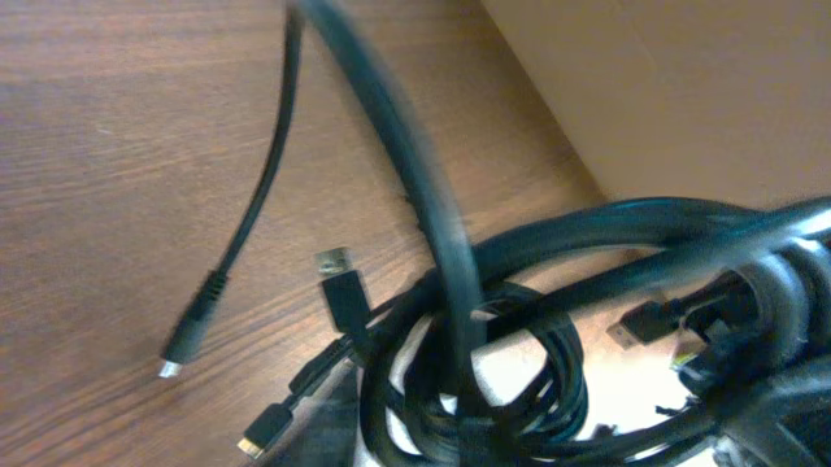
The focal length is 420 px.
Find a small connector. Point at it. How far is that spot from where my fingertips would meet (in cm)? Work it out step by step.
Where the fingertips would meet: pixel (412, 383), depth ≈ 9.5 cm
Small connector: pixel (183, 345), depth ≈ 31.7 cm
Forward = object depth - fingertip depth = 31.7 - 9.5 = 22.2 cm
Right of the fingertips ≈ -17.5 cm
Down from the fingertips ≈ 5.1 cm
Straight-line distance = √(forward² + right² + down²) = √(22.2² + (-17.5)² + 5.1²) = 28.7 cm
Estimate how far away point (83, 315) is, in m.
0.290
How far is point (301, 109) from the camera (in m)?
0.469
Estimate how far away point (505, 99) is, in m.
0.734
